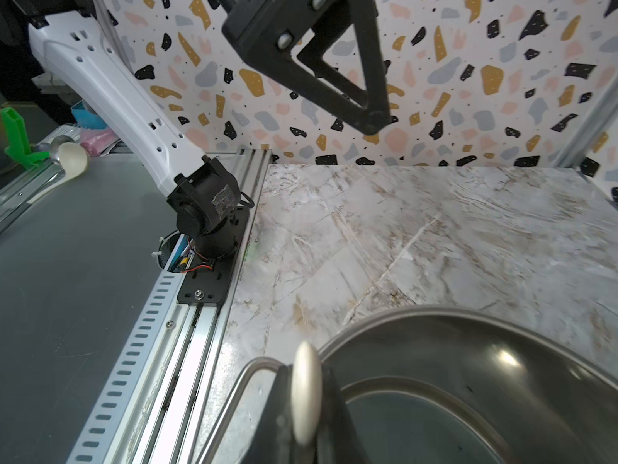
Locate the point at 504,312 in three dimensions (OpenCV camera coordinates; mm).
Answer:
(277, 106, 372)

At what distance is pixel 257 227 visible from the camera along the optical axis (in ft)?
1.596

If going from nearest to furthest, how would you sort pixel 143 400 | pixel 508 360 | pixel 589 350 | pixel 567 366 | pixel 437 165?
pixel 567 366
pixel 508 360
pixel 143 400
pixel 589 350
pixel 437 165

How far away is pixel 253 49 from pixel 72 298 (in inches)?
18.26

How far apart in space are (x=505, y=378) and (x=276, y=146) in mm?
594

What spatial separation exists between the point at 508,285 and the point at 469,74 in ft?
1.308

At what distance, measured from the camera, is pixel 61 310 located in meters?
0.379

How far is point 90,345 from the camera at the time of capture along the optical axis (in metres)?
0.345

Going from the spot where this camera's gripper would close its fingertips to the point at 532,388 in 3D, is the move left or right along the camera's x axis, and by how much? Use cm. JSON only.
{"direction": "right", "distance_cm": 16.9}

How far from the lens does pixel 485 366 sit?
0.702ft

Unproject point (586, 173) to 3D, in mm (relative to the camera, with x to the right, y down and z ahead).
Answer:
(634, -125, 600)

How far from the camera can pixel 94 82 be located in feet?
0.932

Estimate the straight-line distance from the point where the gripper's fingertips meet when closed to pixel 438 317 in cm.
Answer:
13.9

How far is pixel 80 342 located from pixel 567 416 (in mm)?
519

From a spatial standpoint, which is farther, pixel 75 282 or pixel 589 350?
pixel 75 282

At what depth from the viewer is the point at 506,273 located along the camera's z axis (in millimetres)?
414

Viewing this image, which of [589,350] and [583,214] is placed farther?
[583,214]

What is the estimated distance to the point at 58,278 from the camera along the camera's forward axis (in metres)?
0.414

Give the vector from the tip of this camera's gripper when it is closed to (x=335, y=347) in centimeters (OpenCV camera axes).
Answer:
(1.8, 2.3, 8.2)

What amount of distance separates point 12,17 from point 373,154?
2.001 ft

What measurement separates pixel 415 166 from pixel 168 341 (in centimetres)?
57.9

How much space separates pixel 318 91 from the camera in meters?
0.132

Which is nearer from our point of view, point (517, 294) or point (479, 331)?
point (479, 331)

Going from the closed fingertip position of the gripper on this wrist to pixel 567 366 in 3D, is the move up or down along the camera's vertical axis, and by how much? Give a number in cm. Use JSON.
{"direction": "down", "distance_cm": 3.4}

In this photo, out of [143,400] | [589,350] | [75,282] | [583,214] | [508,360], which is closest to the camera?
[508,360]

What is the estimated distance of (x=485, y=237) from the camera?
1.514 ft

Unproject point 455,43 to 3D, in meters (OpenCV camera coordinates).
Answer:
(0.281, -0.338, 0.498)
